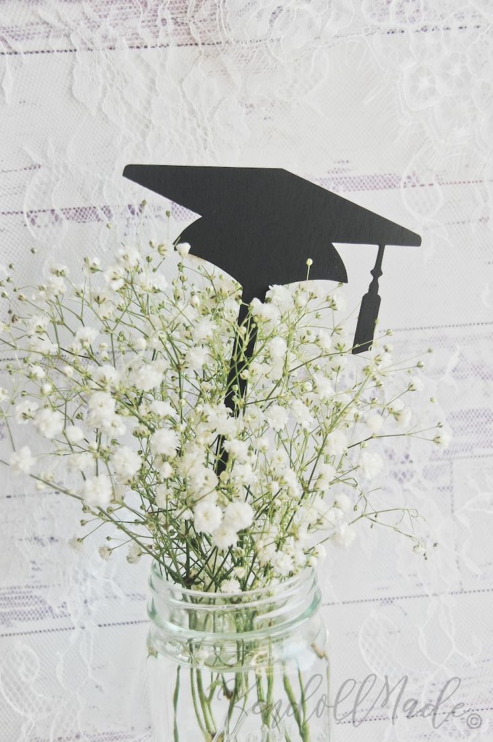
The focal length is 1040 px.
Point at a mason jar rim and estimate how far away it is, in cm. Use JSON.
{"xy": [232, 594], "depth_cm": 40.6}
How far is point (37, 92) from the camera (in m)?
0.48
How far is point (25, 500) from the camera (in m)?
0.50
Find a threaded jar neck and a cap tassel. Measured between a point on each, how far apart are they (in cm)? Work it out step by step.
Threaded jar neck: at (232, 606), depth: about 40.9 cm
Cap tassel: at (369, 309), depth: about 46.3 cm
Gap in the image plane: about 13.5 cm
Depth gap = 46.3 - 40.9 = 5.4 cm
Total distance = sqrt(gap in the image plane^2 + depth gap^2) = sqrt(13.5^2 + 5.4^2) = 14.5 cm
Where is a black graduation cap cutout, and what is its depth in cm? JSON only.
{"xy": [274, 229], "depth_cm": 44.9}
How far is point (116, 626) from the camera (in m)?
0.51
